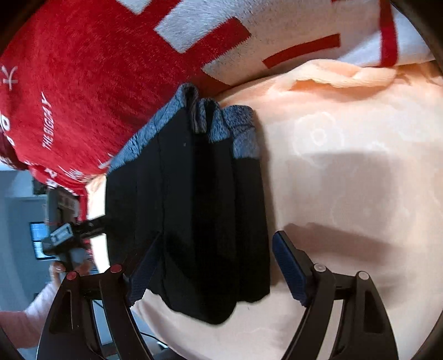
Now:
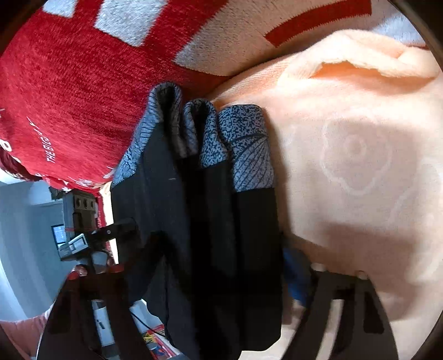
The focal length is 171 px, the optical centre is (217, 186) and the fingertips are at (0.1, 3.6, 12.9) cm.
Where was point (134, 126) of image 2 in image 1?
[149, 114]
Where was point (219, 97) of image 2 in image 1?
[222, 100]
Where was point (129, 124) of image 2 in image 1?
[146, 112]
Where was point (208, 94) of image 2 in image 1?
[215, 97]
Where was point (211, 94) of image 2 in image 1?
[216, 97]
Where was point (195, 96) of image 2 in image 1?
[205, 97]
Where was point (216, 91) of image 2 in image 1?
[220, 95]
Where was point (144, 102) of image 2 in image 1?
[168, 94]
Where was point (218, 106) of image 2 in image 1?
[221, 105]
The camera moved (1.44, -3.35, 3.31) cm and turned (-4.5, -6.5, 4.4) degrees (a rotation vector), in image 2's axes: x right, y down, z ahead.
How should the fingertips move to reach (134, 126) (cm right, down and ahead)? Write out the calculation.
Same point in image 1: (149, 114)
Lens distortion: large, but it mostly cancels out here
Without the rotation = (149, 114) rotated by (4.5, 6.5, -4.4) degrees = (163, 106)
Shift in x = 163 - 134 = 29 px
Pixels from centre = 163 - 217 = -54 px
Depth = (focal length * move right - pixels from centre * move ahead) / shift = (171 * 1.44 - (-54) * 3.31) / 29 = (246.24 - (-178.74)) / 29 = 424.98 / 29 = 14.7 cm
Right of the camera ~ -8.3 cm
Down from the camera ~ -5.9 cm
From the fingertips = (right, down, depth) - fingertips = (-8.3, -5.9, 14.7) - (0.1, 3.6, 12.9) = (-8.4, -9.5, 1.8) cm
Between the fingers? no
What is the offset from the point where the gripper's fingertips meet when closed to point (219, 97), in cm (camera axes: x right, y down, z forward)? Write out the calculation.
Same point in image 1: (222, 100)
Lens distortion: too large to triangulate
Depth ~ 11.8 cm
Right of the camera ~ 0.2 cm
Down from the camera ~ -6.9 cm
From the fingertips = (right, down, depth) - fingertips = (0.2, -6.9, 11.8) - (0.1, 3.6, 12.9) = (0.1, -10.5, -1.1) cm
Between the fingers? no
